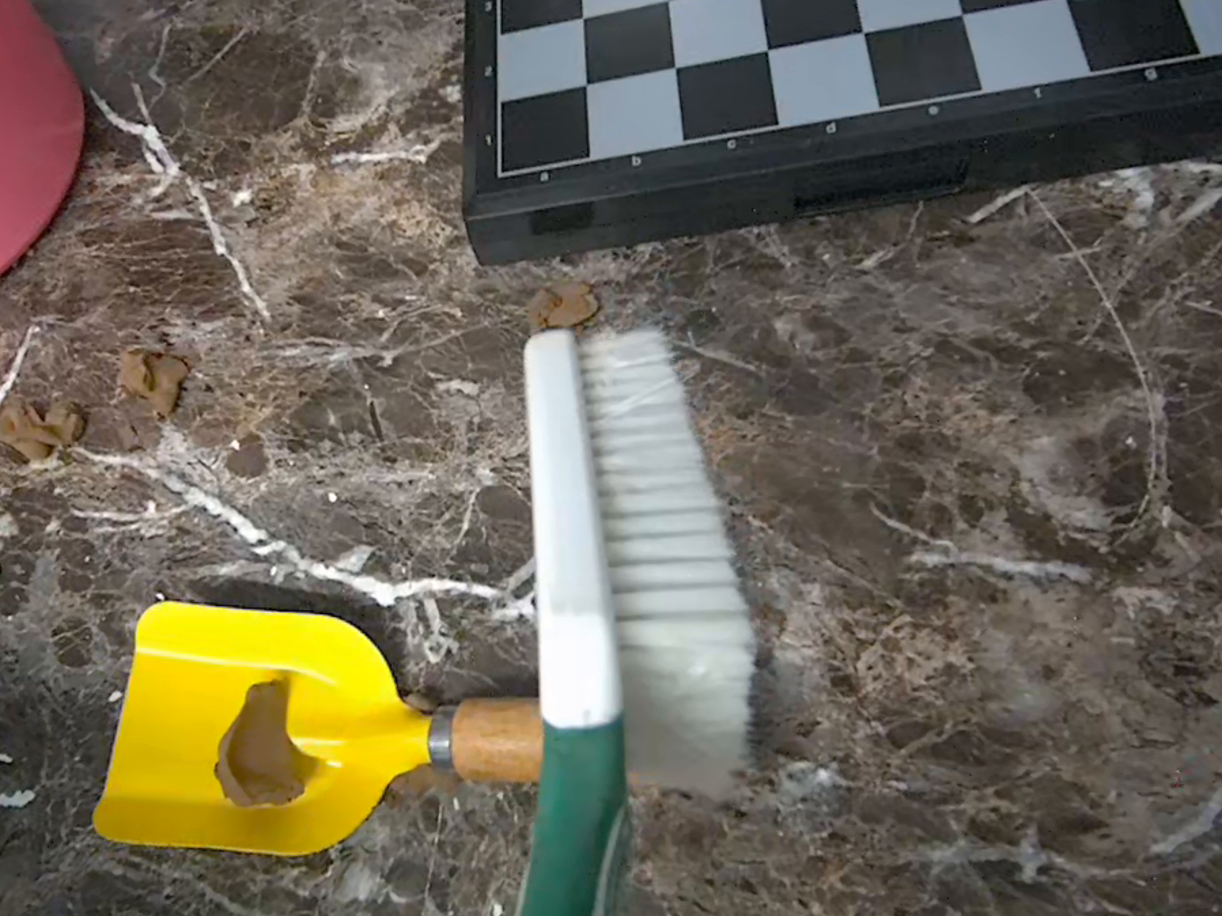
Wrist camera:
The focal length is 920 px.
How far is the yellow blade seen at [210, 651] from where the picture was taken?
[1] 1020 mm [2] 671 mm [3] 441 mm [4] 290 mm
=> 4
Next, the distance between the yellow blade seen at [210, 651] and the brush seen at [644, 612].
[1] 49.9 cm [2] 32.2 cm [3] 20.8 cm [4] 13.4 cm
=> 3
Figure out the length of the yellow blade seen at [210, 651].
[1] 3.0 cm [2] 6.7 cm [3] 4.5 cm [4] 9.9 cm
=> 4
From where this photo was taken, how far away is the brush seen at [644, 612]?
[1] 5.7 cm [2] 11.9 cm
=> 2
